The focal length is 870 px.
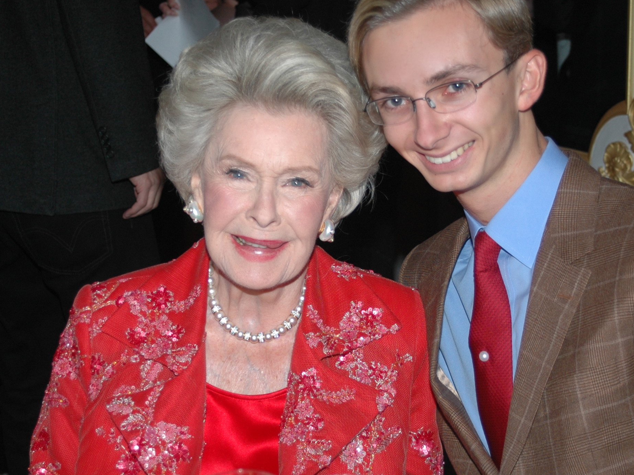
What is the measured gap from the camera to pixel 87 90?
91.2 inches

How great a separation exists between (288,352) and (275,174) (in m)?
0.37

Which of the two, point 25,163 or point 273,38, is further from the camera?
point 25,163

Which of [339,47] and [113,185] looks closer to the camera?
[339,47]

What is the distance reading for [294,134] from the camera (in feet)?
5.34

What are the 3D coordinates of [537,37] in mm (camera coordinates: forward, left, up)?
(3200, -804, 729)

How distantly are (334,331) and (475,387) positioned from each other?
29 centimetres

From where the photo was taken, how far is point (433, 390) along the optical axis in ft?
5.36

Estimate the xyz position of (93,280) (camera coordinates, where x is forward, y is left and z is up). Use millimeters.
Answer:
(2453, 637, -123)

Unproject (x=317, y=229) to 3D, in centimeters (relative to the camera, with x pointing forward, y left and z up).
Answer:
(168, 0, 2)

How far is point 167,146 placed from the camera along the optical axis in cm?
174

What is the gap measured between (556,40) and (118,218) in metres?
1.68

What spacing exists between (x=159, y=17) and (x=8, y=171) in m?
1.42

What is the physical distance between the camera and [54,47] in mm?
2342

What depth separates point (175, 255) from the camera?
12.7ft

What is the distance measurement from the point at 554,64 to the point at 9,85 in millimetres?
1886

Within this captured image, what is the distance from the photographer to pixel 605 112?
277 cm

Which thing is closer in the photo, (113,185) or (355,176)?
(355,176)

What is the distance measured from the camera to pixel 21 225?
94.1 inches

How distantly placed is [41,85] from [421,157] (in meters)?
1.22

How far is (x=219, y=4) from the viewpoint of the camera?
3.69m
